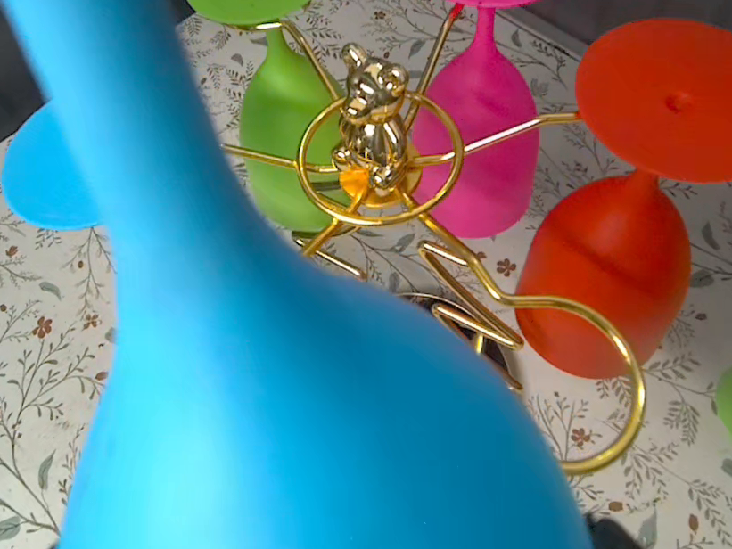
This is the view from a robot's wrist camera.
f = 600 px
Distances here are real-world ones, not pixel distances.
Query: What's the spatial distance between point (688, 478) and point (703, 273)?
Result: approx. 16.3 centimetres
Query: depth check: point (87, 383) beyond point (612, 477)? (yes/no)
Result: yes
Query: Checking: how far is point (87, 383) from point (723, 217)?
Result: approx. 57.6 centimetres
Query: Depth reading at point (296, 125)?
Result: approx. 34.8 centimetres
Query: Estimate the true distance between point (296, 125) and point (612, 477).
Result: approx. 32.8 centimetres
Query: How much farther off is point (703, 273) than point (688, 478)?
Result: approx. 6.9 centimetres
Query: depth from camera for point (24, 466)
Result: approx. 49.9 centimetres
Query: does point (723, 217) exceed 30 centimetres in distance from the camera
(yes/no)
Result: yes
